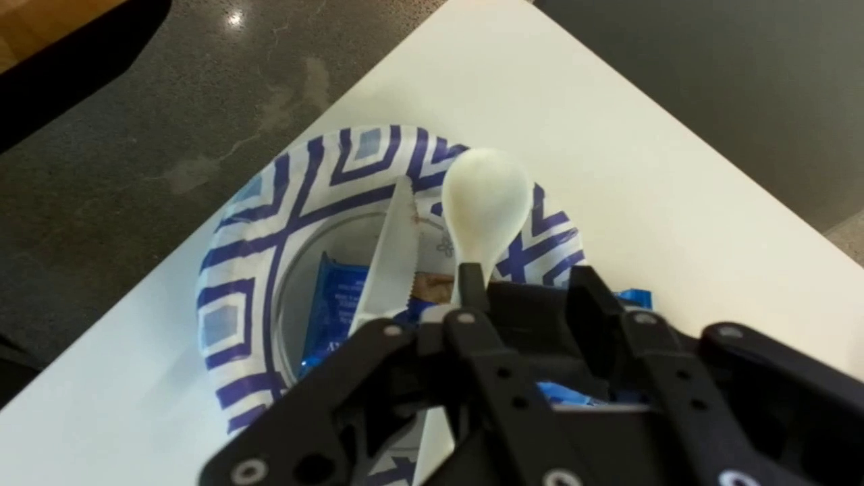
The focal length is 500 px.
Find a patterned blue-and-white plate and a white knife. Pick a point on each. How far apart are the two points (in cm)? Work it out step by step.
Patterned blue-and-white plate: at (226, 323), depth ≈ 15.6 cm
White knife: at (393, 259), depth ≈ 17.5 cm
Offset across the image ≈ 5.4 cm
Depth offset = 17.5 − 15.6 = 1.9 cm
Total distance = √(offset across the image² + depth offset²) = √(5.4² + 1.9²) = 5.7 cm
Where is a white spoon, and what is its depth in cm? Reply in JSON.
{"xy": [482, 196], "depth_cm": 20.3}
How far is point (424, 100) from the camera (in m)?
0.26
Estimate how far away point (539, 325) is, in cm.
17.7
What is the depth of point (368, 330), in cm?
11.9
